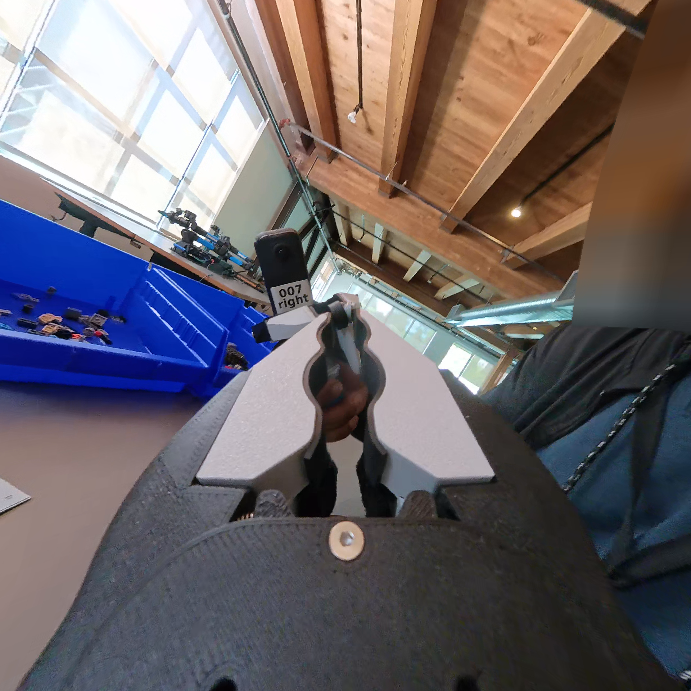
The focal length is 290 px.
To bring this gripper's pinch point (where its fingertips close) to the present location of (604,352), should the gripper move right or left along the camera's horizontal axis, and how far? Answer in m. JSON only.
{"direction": "right", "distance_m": 0.269}

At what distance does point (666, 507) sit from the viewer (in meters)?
0.202

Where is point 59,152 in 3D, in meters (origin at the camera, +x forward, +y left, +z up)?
(2.259, 2.231, 1.502)

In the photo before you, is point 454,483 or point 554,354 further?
point 554,354

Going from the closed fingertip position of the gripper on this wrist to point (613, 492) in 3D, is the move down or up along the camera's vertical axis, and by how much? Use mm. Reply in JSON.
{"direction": "down", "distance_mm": 133}

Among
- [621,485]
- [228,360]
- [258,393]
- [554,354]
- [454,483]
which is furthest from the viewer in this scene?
[228,360]

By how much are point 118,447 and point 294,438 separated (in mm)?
267

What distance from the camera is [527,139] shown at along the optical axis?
255.7cm

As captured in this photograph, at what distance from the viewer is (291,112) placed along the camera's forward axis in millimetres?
4119

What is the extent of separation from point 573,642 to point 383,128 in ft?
16.156

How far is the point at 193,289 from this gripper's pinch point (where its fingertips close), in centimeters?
54.7

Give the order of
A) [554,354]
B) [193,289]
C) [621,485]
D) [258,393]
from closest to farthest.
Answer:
[258,393] → [621,485] → [554,354] → [193,289]

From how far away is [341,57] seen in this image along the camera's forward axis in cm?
326.0

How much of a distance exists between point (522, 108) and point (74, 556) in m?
3.380

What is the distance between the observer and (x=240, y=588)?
4.5 cm

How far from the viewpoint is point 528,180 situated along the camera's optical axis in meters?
3.352

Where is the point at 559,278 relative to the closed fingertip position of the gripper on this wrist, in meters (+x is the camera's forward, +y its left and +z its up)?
(4.015, -3.081, 0.944)

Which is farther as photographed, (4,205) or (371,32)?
(371,32)

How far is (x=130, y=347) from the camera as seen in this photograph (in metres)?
0.424

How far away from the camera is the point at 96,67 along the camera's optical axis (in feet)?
7.209

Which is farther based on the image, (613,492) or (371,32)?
(371,32)

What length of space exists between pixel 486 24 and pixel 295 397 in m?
3.438

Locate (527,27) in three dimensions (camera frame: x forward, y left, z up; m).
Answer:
(2.098, -1.319, 2.301)

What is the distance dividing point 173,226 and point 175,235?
0.370 ft

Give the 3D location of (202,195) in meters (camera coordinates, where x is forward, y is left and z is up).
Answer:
(3.814, 1.882, 1.967)

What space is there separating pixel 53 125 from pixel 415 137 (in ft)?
11.895

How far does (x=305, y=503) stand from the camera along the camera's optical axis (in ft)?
0.899
